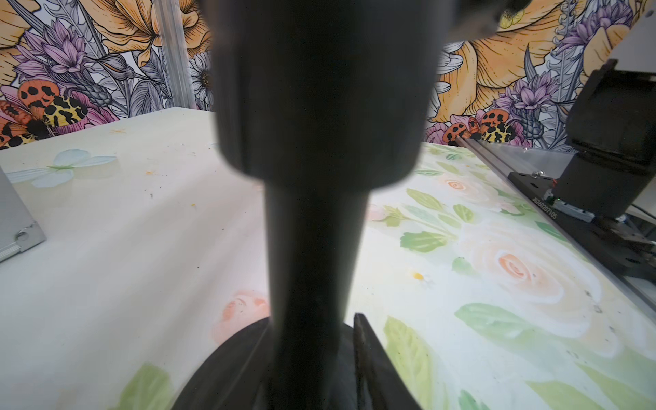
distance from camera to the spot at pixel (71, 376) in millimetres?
115 mm
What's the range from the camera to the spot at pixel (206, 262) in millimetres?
182 mm
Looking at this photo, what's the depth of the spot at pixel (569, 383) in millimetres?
131 mm
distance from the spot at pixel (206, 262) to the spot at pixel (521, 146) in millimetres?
676 mm
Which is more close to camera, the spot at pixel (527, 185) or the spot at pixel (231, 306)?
the spot at pixel (231, 306)
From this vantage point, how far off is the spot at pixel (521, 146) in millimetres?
532 mm
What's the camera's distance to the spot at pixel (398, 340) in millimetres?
143 mm
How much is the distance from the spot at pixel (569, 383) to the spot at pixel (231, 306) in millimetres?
204 mm
